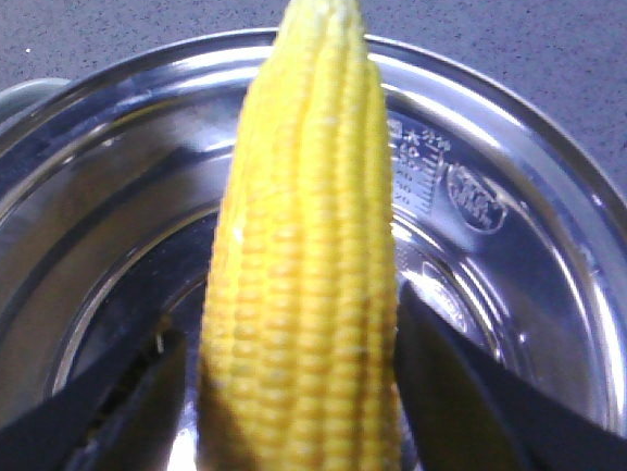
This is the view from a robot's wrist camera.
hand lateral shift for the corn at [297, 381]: 0.1 centimetres right
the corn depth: 9.9 centimetres
